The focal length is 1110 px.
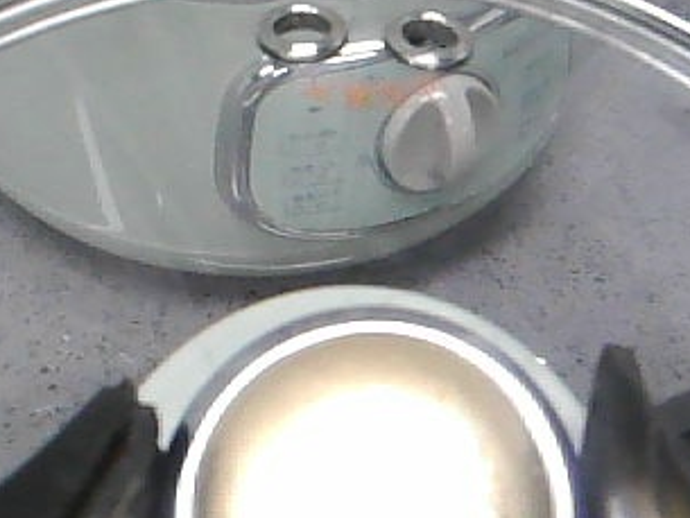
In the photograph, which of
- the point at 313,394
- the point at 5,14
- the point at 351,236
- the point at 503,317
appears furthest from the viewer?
the point at 503,317

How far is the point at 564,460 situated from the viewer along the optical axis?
0.362 ft

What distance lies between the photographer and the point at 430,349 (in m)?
0.116

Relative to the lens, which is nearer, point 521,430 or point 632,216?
point 521,430

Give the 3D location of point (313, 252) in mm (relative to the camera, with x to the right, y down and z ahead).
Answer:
(-10, -2, 361)

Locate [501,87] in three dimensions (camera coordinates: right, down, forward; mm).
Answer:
(46, -51, 324)

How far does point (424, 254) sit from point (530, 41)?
0.107m

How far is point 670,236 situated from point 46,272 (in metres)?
0.229

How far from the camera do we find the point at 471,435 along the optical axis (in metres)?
0.112

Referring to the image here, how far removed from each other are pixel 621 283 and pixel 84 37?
209 mm

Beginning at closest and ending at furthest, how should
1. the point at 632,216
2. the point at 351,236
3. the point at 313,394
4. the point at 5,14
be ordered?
the point at 313,394, the point at 5,14, the point at 351,236, the point at 632,216

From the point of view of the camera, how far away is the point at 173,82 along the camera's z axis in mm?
306

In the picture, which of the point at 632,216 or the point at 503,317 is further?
the point at 632,216

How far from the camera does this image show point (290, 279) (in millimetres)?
395

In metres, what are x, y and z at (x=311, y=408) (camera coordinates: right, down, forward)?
(-0.003, 0.015, 0.113)

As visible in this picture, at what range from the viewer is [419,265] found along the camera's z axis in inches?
15.86

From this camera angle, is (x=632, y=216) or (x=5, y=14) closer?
(x=5, y=14)

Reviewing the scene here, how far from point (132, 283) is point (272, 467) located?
0.294 m

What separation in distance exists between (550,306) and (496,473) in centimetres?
29.0

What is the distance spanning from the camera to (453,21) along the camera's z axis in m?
0.303

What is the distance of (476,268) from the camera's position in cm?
40.3

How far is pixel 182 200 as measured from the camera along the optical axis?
0.340 metres

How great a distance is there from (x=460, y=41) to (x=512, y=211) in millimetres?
126
